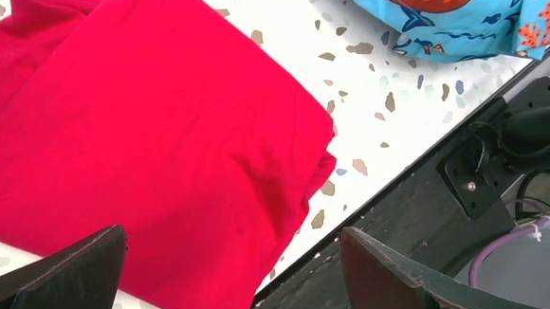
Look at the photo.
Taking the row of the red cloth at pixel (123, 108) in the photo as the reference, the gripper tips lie below it.
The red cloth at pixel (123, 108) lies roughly 16.4 cm from the fingertips.
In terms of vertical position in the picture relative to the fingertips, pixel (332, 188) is further up.
